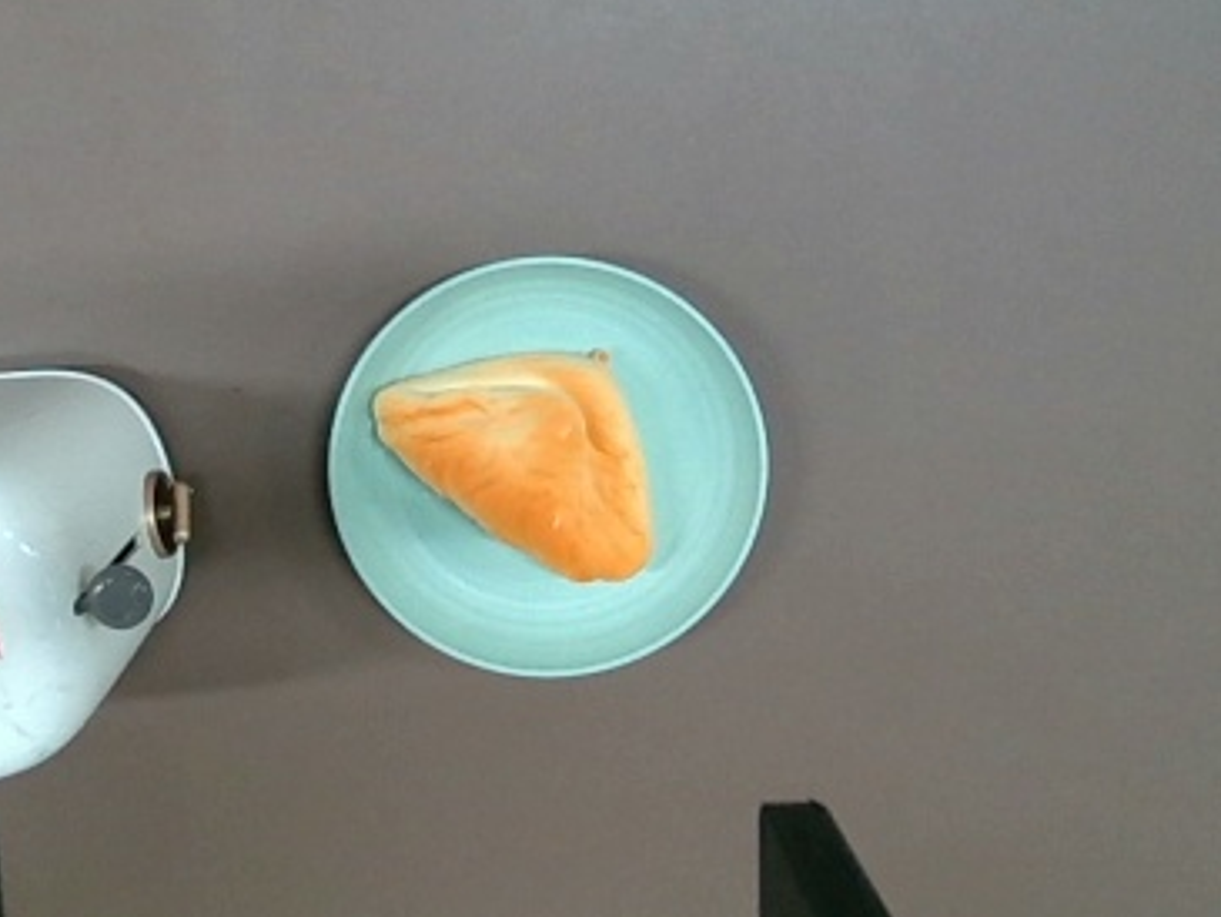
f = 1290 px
Question: how wide the green plate is? (Unit: millimeters) A rough figure will do.
Answer: 202 millimetres.

Question: What's the actual width across the orange pastry seen at (530,443)? (Unit: millimeters) A rough figure will do.
Answer: 95 millimetres.

Question: Estimate how far the green plate seen at (470,594) lies from the orange pastry seen at (530,443) in the physical scene. (Unit: millimeters) A rough figure will do.
Answer: 96 millimetres.

Question: Tell me the distance from the viewpoint to the orange pastry seen at (530,443). (Unit: millimeters) A rough figure will do.
Answer: 562 millimetres.

Question: Compute the depth of the green plate in camera coordinates. (Unit: millimeters) A rough figure will do.
Answer: 615 millimetres.

